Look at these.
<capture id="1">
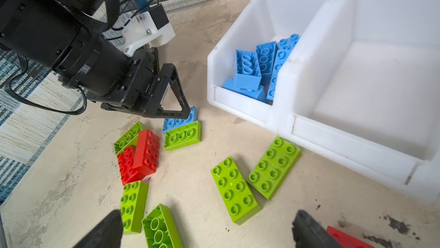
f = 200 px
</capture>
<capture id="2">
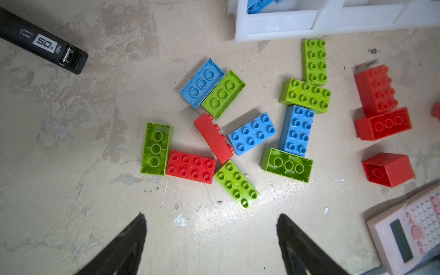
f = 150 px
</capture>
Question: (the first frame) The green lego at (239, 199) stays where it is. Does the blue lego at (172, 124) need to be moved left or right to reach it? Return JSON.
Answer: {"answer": "right"}

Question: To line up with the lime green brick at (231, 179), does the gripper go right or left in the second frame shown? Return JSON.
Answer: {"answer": "right"}

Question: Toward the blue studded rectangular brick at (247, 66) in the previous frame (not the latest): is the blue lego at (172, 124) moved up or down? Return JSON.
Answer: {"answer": "up"}

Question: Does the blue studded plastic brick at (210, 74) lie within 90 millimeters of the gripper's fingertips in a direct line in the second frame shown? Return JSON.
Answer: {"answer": false}

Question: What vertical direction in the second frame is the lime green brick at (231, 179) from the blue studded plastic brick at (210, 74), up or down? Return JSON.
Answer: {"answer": "down"}

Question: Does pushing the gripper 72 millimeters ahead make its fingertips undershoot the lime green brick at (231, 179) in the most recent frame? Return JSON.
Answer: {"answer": true}

